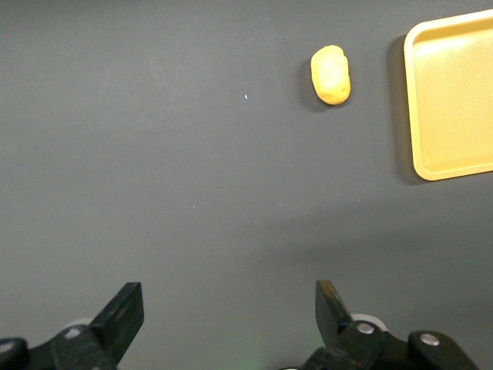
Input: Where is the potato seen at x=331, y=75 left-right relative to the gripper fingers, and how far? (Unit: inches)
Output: Right 5.6 inches.
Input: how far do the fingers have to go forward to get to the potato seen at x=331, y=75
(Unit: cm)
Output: 33.3 centimetres.
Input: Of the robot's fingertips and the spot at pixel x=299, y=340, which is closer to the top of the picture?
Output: The robot's fingertips.
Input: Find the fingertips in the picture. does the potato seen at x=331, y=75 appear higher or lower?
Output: Higher.
